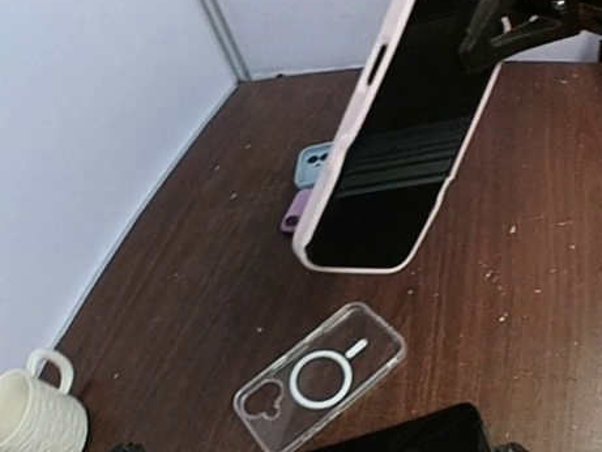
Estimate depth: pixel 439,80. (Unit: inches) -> Approx. 7.2 in.
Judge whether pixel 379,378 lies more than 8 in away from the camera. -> Yes.
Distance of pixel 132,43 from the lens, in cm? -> Approx. 65.1 cm.
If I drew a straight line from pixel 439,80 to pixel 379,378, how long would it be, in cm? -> Approx. 25.4 cm.
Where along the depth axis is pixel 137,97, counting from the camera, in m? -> Approx. 0.670 m.
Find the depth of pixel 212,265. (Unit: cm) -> Approx. 51.4 cm.
